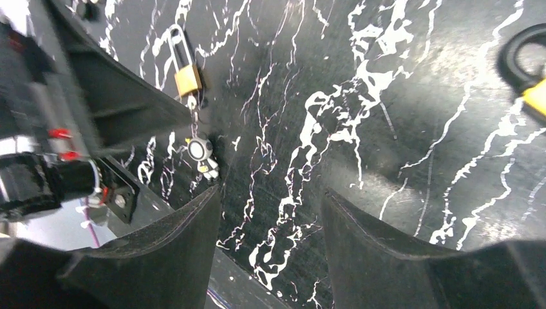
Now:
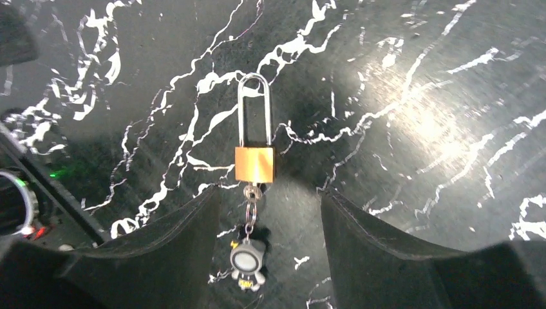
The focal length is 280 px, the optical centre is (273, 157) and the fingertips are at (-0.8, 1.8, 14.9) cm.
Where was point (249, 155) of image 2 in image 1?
[180, 75]
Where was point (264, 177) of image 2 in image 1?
[192, 85]
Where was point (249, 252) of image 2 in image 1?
[195, 141]
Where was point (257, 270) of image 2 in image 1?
[207, 156]
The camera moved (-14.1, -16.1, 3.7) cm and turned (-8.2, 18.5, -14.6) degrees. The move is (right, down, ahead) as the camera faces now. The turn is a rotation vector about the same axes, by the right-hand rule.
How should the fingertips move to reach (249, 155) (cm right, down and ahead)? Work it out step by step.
Match in image 1: (180, 75)
Lens distortion: small
With the camera's turn undone = (180, 75) rotated by (8.2, -18.5, 14.6) degrees = (91, -30)
Parallax in y = -30 - 155 = -185 px
Pixels from centre = -30 - 157 = -187 px
Depth = (focal length * move down - pixels from centre * move ahead) / parallax = (280 * (-16.1) - (-187) * 3.7) / (-185) = (-4508 - (-691.9)) / (-185) = -3816.1 / (-185) = 20.6 cm
Right of the camera = (x - centre x) * depth / focal length = (249 - 273) * 20.6 / 280 = -1.8 cm
Down from the camera = (y - centre y) * depth / focal length = (155 - 157) * 20.6 / 280 = -0.1 cm
From the fingertips = (right, down, depth) - fingertips = (-1.8, -0.1, 20.6) - (-0.8, 1.8, 14.9) = (-1.0, -1.9, 5.7) cm
Is that point where the fingertips would close? no
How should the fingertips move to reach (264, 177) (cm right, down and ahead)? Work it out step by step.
Match in image 1: (192, 85)
Lens distortion: small
With the camera's turn undone = (192, 85) rotated by (8.2, -18.5, 14.6) degrees = (105, -11)
Parallax in y = -11 - 177 = -188 px
Pixels from centre = -11 - 157 = -168 px
Depth = (focal length * move down - pixels from centre * move ahead) / parallax = (280 * (-16.1) - (-168) * 3.7) / (-188) = (-4508 - (-621.6)) / (-188) = -3886.4 / (-188) = 20.7 cm
Right of the camera = (x - centre x) * depth / focal length = (264 - 273) * 20.7 / 280 = -0.7 cm
Down from the camera = (y - centre y) * depth / focal length = (177 - 157) * 20.7 / 280 = 1.5 cm
From the fingertips = (right, down, depth) - fingertips = (-0.7, 1.5, 20.7) - (-0.8, 1.8, 14.9) = (0.1, -0.3, 5.8) cm
Is that point where the fingertips would close? no
